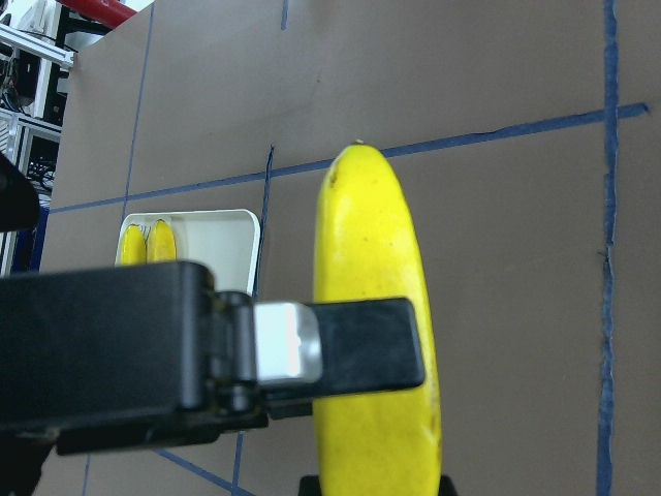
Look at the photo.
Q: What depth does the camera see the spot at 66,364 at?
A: 97 mm
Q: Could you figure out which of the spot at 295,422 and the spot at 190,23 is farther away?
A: the spot at 190,23
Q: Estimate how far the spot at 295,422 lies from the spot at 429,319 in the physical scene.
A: 446 mm
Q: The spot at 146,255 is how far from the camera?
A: 794 mm
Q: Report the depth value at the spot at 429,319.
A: 132 mm
